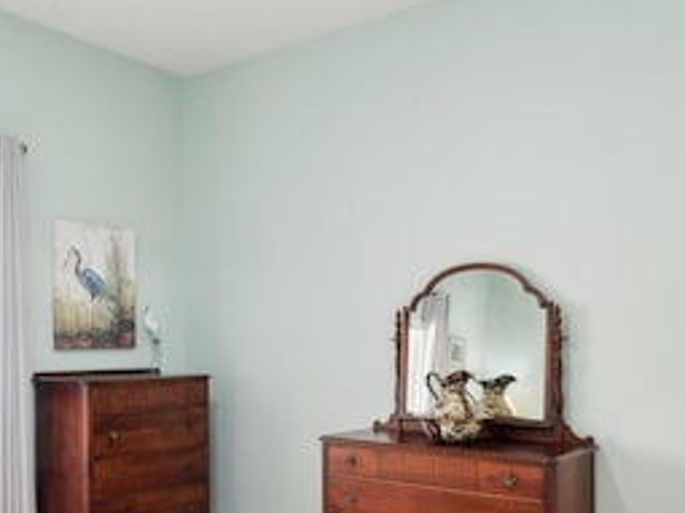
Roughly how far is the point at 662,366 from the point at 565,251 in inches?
24.7

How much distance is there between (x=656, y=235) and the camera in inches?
130

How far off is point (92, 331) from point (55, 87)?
4.31 ft

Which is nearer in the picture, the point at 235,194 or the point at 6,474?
the point at 6,474

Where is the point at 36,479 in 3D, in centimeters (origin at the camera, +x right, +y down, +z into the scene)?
(-158, 115, 385)

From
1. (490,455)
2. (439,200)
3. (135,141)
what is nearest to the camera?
(490,455)

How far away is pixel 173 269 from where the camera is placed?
4.81 meters

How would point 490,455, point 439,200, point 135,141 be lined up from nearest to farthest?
point 490,455 < point 439,200 < point 135,141

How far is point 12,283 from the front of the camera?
147 inches

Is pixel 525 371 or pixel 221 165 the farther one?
pixel 221 165

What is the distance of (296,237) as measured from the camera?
4.37 meters

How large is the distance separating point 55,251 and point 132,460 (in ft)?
3.89

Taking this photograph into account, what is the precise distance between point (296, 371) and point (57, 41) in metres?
2.17

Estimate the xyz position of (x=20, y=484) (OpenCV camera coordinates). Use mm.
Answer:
(-1569, 1110, 3622)

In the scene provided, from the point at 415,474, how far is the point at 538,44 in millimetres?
1954

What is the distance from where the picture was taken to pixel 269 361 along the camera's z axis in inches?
173

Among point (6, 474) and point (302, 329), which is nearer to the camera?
point (6, 474)

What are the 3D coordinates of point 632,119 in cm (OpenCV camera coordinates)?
(117, -54, 342)

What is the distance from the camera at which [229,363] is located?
15.0ft

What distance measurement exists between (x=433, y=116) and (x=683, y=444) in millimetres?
1849

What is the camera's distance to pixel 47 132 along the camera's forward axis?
413cm

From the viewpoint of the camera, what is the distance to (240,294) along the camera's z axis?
15.0ft

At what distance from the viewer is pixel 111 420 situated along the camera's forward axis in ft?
12.4
